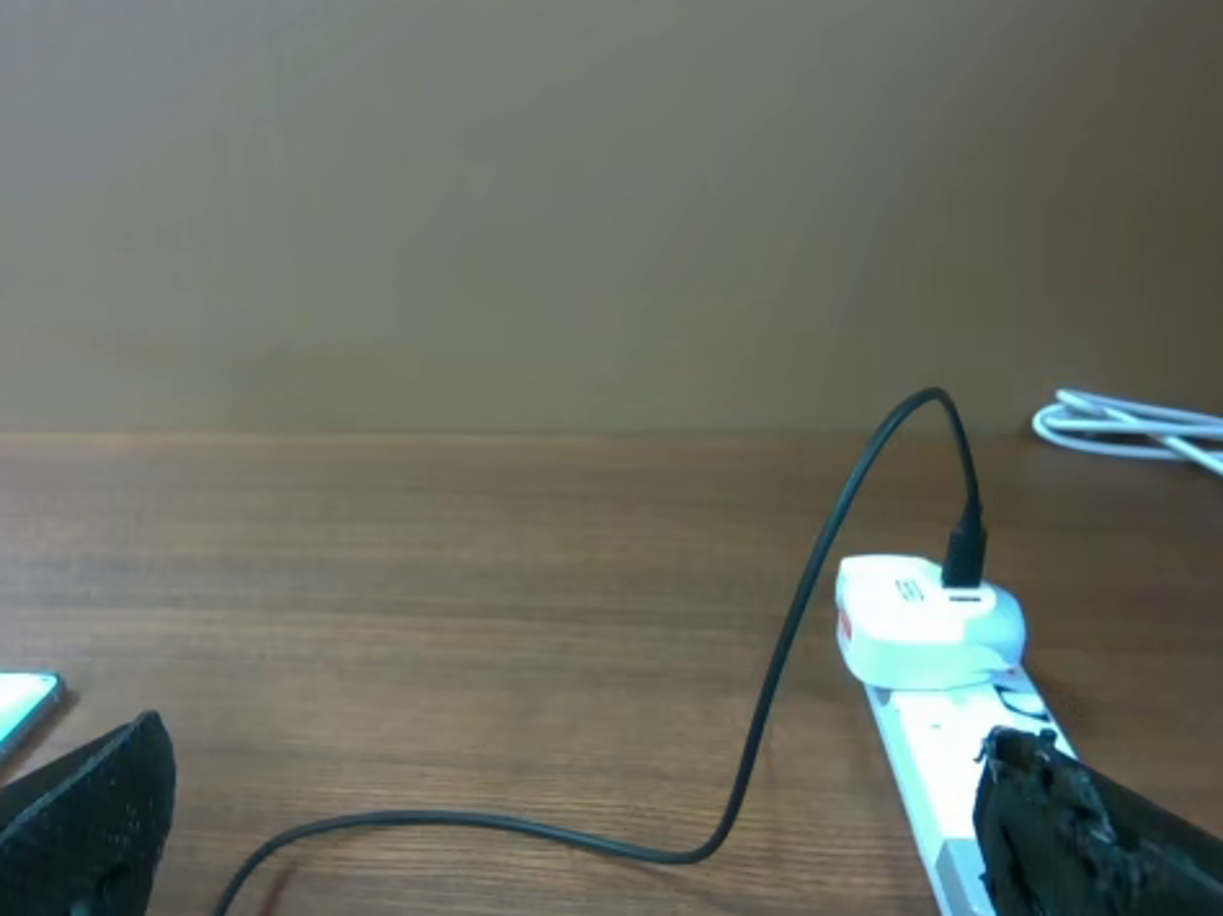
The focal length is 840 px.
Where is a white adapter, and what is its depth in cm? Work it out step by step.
Location: (932, 641)
Endpoints: (889, 755), (1041, 697)
Apparent size = √((1041 - 889)² + (755 - 697)²) = 163 px
True size ≈ 6.8 cm
Distance = focal length · true size / apparent size = 840 · 6.8 / 163 = 35.0 cm
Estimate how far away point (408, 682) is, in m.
0.388
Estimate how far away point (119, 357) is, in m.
0.639
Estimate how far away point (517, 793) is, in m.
0.328
